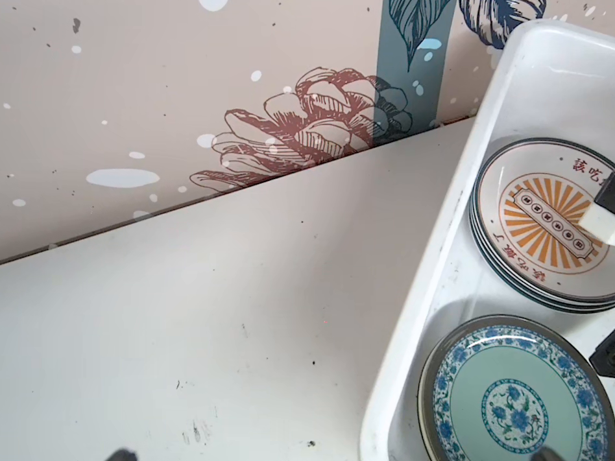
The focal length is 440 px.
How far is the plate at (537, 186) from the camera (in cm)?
42.8
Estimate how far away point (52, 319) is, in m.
0.42
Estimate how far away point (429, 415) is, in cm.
35.7
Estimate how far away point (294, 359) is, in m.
0.40
